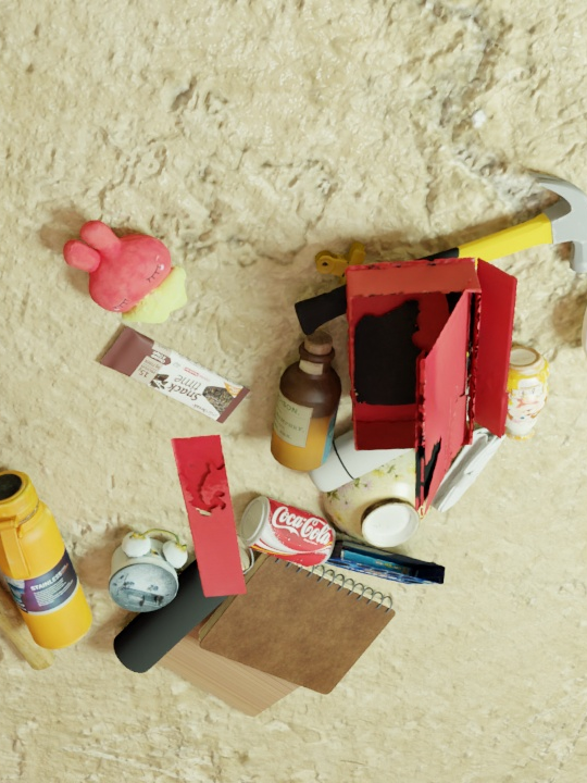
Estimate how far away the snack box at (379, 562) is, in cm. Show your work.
Edges: (332, 550), (444, 580)
True span across the view ≈ 14.5 cm
Apparent span = √((444 - 332)² + (580 - 550)²) = 116 px
Focal length ≈ 1000 px
Depth = focal length · true span / apparent span = 1000 · 14.5 / 116 = 125.0 cm
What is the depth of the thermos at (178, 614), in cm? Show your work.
Edges: (118, 659), (201, 580)
True span across the view ≈ 14.3 cm
Apparent span = √((201 - 118)² + (659 - 580)²) = 115 px
Depth = focal length · true span / apparent span = 1000 · 14.3 / 115 = 124.3 cm
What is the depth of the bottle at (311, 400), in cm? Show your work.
Edges: (321, 331), (294, 470)
True span across the view ≈ 15.4 cm
Apparent span = √((321 - 294)² + (470 - 331)²) = 142 px
Depth = focal length · true span / apparent span = 1000 · 15.4 / 142 = 108.5 cm
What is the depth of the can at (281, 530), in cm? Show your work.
Edges: (241, 516), (332, 548)
True span across the view ≈ 11.7 cm
Apparent span = √((332 - 241)² + (548 - 516)²) = 96 px
Depth = focal length · true span / apparent span = 1000 · 11.7 / 96 = 121.9 cm
